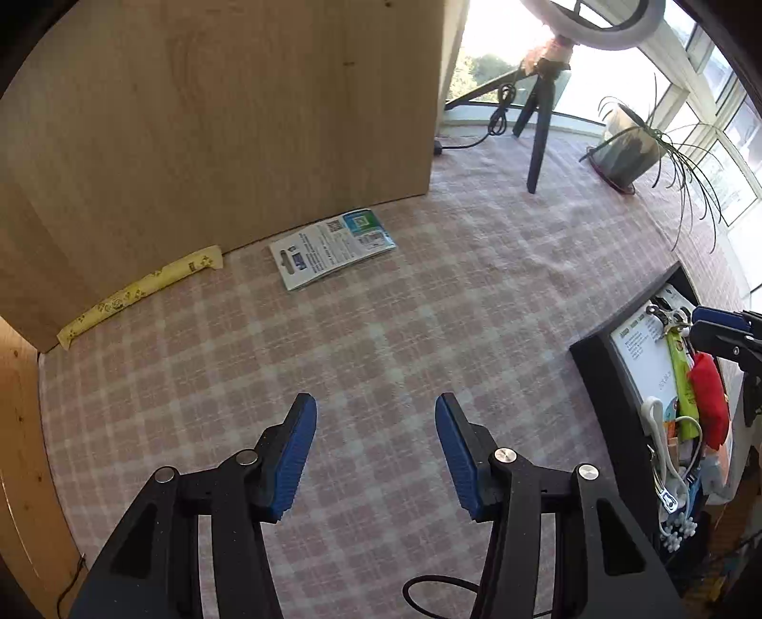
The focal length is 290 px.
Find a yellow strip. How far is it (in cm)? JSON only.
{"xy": [143, 291], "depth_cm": 23.7}
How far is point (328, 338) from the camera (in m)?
0.239
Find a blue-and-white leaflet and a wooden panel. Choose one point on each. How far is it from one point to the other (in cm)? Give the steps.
Blue-and-white leaflet: pixel (334, 248), depth ≈ 26.6 cm
Wooden panel: pixel (215, 119), depth ≈ 15.3 cm
Gap across the image ≈ 11.3 cm
Depth gap = 26.6 - 15.3 = 11.3 cm
Total distance = √(gap across the image² + depth gap²) = √(11.3² + 11.3²) = 16.0 cm
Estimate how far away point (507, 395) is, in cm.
23.2
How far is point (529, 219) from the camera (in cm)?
30.7
